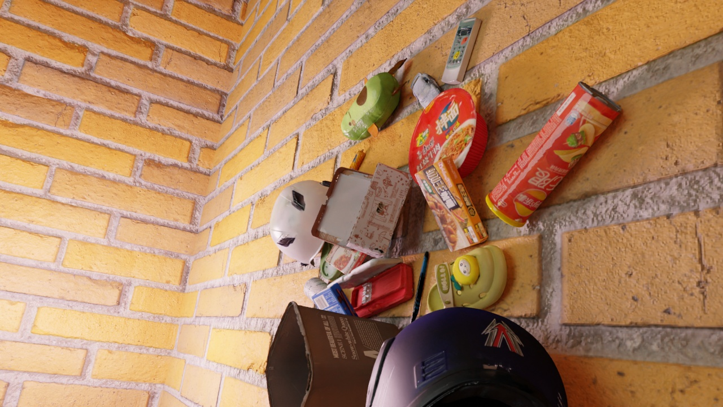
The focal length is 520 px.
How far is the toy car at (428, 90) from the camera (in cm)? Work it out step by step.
Edges: (414, 77), (434, 98)
Actual span across the view ~ 6.3 cm
Span in pixels = sqrt((434 - 414)**2 + (98 - 77)**2) = 29 px
Depth = focal length * actual span / span in pixels = 520 * 6.3 / 29 = 113.0 cm
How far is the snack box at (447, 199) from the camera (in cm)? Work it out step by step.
Edges: (433, 163), (472, 246)
Actual span across the view ~ 15.7 cm
Span in pixels = sqrt((472 - 433)**2 + (246 - 163)**2) = 92 px
Depth = focal length * actual span / span in pixels = 520 * 15.7 / 92 = 88.7 cm
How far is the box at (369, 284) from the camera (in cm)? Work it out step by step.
Edges: (347, 297), (412, 267)
Actual span across the view ~ 14.6 cm
Span in pixels = sqrt((412 - 347)**2 + (297 - 267)**2) = 72 px
Depth = focal length * actual span / span in pixels = 520 * 14.6 / 72 = 105.4 cm
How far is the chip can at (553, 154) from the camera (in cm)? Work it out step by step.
Edges: (602, 94), (500, 219)
Actual span across the view ~ 23.2 cm
Span in pixels = sqrt((602 - 500)**2 + (219 - 94)**2) = 161 px
Depth = focal length * actual span / span in pixels = 520 * 23.2 / 161 = 74.9 cm
